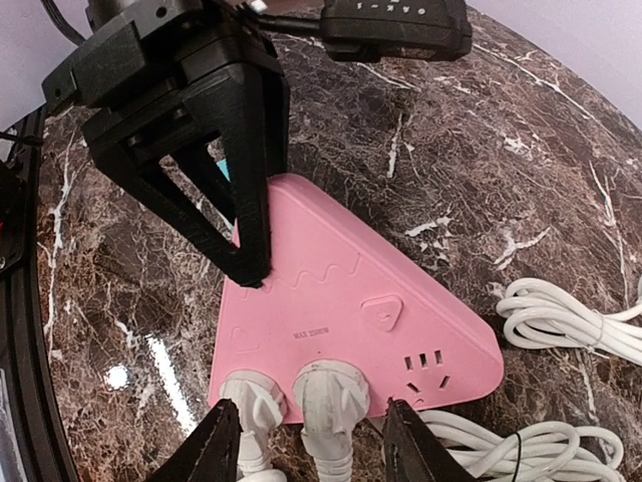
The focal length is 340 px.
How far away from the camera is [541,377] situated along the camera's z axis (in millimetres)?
185

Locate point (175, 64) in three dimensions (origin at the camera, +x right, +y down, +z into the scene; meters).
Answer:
(-0.042, -0.055, 0.091)

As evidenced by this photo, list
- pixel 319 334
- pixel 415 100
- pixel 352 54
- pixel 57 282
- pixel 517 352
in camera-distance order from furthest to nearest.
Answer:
pixel 415 100 → pixel 57 282 → pixel 517 352 → pixel 319 334 → pixel 352 54

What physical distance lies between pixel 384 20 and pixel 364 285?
0.09m

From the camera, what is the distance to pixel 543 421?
17.0 cm

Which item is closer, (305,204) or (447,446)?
(305,204)

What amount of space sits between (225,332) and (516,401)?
0.18 m

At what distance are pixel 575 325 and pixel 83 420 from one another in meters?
0.34

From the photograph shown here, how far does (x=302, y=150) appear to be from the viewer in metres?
0.29

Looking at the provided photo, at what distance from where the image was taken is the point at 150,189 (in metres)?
0.11

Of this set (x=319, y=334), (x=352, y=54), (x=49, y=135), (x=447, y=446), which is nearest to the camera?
(x=352, y=54)

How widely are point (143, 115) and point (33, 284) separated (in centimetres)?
26.4

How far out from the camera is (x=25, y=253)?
258 millimetres

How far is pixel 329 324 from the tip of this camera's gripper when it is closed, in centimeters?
4.5

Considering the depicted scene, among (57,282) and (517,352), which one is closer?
(517,352)

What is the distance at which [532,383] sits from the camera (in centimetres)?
18.4

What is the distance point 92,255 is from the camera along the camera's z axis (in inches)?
10.08

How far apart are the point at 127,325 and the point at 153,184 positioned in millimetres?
157

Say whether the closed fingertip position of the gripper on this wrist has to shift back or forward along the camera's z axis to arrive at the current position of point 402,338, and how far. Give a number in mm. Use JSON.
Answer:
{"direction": "forward", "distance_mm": 36}

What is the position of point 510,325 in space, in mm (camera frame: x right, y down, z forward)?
(123, 52, 185)

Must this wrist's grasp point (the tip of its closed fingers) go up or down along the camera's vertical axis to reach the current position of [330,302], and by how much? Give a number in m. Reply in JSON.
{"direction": "up", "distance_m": 0.028}

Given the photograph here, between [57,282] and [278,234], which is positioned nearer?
[278,234]

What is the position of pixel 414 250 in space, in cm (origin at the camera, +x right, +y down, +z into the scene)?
(7.4, 0.6, 23.9)

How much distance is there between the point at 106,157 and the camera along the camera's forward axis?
0.341 ft

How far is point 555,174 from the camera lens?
0.874ft

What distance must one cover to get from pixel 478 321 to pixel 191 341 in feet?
0.58

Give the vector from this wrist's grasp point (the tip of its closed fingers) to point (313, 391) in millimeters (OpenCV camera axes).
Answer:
(0, 7, 33)
